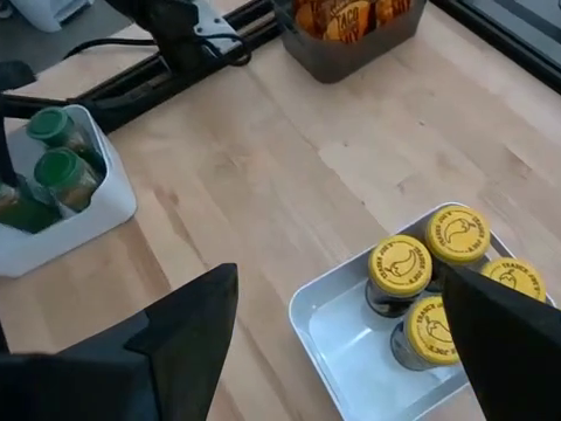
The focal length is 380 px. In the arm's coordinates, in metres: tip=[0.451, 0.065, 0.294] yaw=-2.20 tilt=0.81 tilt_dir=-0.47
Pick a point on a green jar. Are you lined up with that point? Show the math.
Green jar: at (52, 126)
Going straight down, the gripper lands at: (367, 359)
Offset right in the picture ≈ -0.311 m
Offset up in the picture ≈ 0.223 m
Picture right, in the arm's axes = (cos(yaw), sin(yaw)) = (cos(-2.20), sin(-2.20)) = (-0.589, -0.808)
Picture up, in the arm's axes = (-sin(yaw), cos(yaw)) = (0.808, -0.589)
Move = offset right * picture right + offset up * picture up = -0.311 * (-0.589, -0.808) + 0.223 * (0.808, -0.589) = (0.363, 0.120) m
Goal = tip + move = (0.451, 0.065) + (0.363, 0.120) = (0.814, 0.185) m
Length of the move = sqrt(0.363^2 + 0.120^2) = 0.382 m
Lined up (within 0.02 m)? 0.382 >= 0.02, so no
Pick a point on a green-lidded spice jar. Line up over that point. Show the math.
Green-lidded spice jar: at (5, 204)
Going straight down, the gripper lands at: (367, 359)
Offset right in the picture ≈ -0.336 m
Offset up in the picture ≈ 0.135 m
Picture right, in the arm's axes = (cos(yaw), sin(yaw)) = (cos(-2.20), sin(-2.20)) = (-0.589, -0.808)
Picture up, in the arm's axes = (-sin(yaw), cos(yaw)) = (0.808, -0.589)
Move = offset right * picture right + offset up * picture up = -0.336 * (-0.589, -0.808) + 0.135 * (0.808, -0.589) = (0.307, 0.192) m
Goal = tip + move = (0.451, 0.065) + (0.307, 0.192) = (0.758, 0.257) m
Length of the move = sqrt(0.307^2 + 0.192^2) = 0.362 m
Lined up to begin with (within 0.02 m)? 0.362 >= 0.02, so no
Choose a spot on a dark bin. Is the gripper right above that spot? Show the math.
Dark bin: at (330, 59)
Going straight down, the gripper lands at: (367, 359)
Offset right in the picture ≈ -0.021 m
Offset up in the picture ≈ 0.364 m
Picture right, in the arm's axes = (cos(yaw), sin(yaw)) = (cos(-2.20), sin(-2.20)) = (-0.589, -0.808)
Picture up, in the arm's axes = (-sin(yaw), cos(yaw)) = (0.808, -0.589)
Move = offset right * picture right + offset up * picture up = -0.021 * (-0.589, -0.808) + 0.364 * (0.808, -0.589) = (0.306, -0.197) m
Goal = tip + move = (0.451, 0.065) + (0.306, -0.197) = (0.757, -0.132) m
Length of the move = sqrt(0.306^2 + (-0.197)^2) = 0.364 m
Lined up (within 0.02 m)? 0.364 >= 0.02, so no
